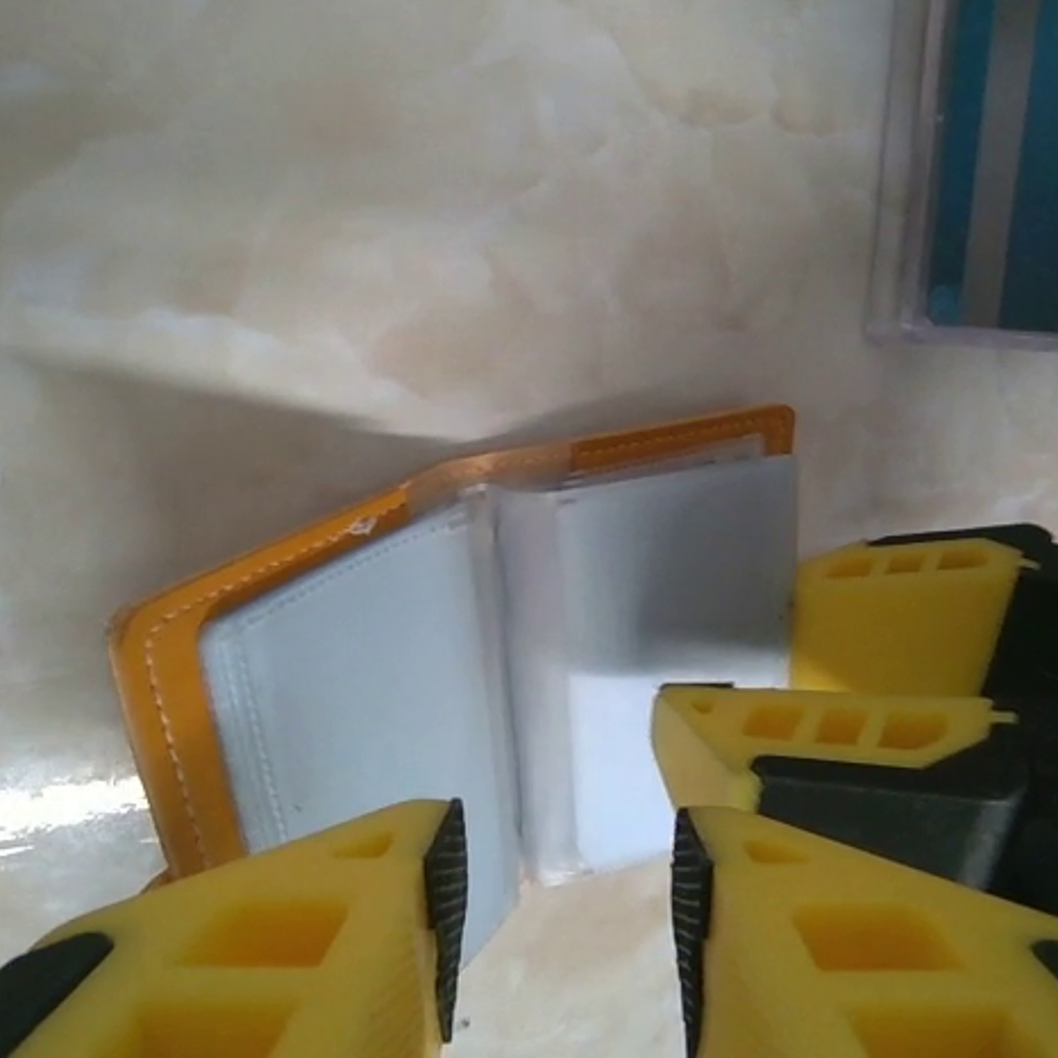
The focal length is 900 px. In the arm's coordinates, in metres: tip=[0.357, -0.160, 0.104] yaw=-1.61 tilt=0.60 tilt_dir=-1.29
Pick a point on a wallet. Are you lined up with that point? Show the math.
Wallet: pixel (471, 636)
Going straight down, the gripper lands at: (358, 639)
Gap right in the picture ≈ 0.027 m
Gap up in the picture ≈ -0.010 m
Picture right, in the arm's axes = (cos(yaw), sin(yaw)) = (cos(-1.61), sin(-1.61)) = (-0.039, -0.999)
Picture up, in the arm's axes = (-sin(yaw), cos(yaw)) = (0.999, -0.039)
Move = gap right * picture right + gap up * picture up = 0.027 * (-0.039, -0.999) + (-0.010) * (0.999, -0.039) = (-0.011, -0.027) m
Goal = tip + move = (0.357, -0.160) + (-0.011, -0.027) = (0.346, -0.187) m
Length of the move = sqrt((-0.011)^2 + (-0.027)^2) = 0.029 m
Lined up (within 0.02 m)? 0.029 >= 0.02, so no
